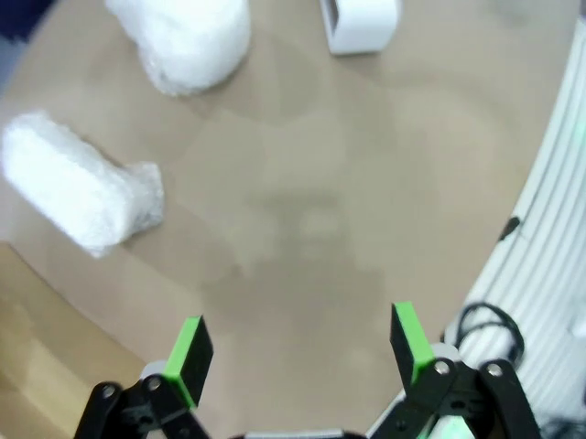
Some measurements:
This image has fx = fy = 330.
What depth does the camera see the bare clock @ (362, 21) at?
8.7 inches
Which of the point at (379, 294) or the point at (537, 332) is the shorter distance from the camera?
The point at (379, 294)
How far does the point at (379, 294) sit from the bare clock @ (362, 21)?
9.1 inches
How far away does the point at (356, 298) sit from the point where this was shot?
11.4 inches
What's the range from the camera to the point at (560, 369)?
16.6 inches
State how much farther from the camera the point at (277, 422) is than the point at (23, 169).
3.2 inches
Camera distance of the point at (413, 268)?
11.3 inches
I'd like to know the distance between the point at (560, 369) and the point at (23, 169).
31.5 inches
